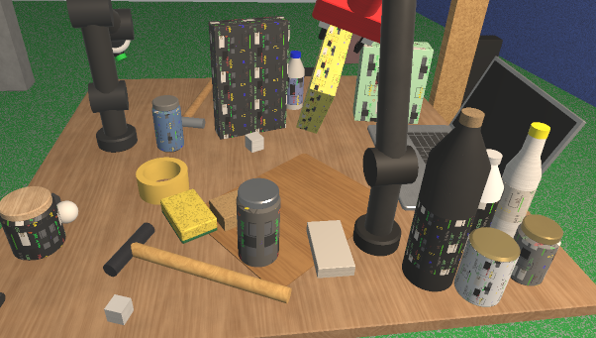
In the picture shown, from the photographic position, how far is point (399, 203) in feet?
3.03

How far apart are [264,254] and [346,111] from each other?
650 mm

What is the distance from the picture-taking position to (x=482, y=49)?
234.2 centimetres

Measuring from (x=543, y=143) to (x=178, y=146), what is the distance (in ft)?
2.52

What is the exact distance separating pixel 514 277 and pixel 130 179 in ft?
2.55

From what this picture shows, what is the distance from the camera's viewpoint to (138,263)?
753 millimetres

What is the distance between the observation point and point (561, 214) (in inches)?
77.19

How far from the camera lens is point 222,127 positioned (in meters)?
1.08

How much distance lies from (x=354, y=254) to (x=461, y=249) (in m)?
0.19

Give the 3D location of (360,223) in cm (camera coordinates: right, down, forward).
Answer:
(11.6, 10.0, 81.0)

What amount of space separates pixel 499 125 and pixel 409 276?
0.48m

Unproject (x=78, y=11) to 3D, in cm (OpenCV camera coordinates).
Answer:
(-43.5, -31.1, 83.3)

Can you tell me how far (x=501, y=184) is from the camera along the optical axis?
0.75m

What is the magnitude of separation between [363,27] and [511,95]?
0.42 m

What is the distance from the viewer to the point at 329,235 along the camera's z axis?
796 mm

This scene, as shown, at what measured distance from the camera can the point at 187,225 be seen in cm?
78.9

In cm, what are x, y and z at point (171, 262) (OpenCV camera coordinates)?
(-21.1, 15.5, 73.0)

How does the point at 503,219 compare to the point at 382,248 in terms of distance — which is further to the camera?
the point at 503,219

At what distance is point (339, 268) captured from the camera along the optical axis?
0.74 m
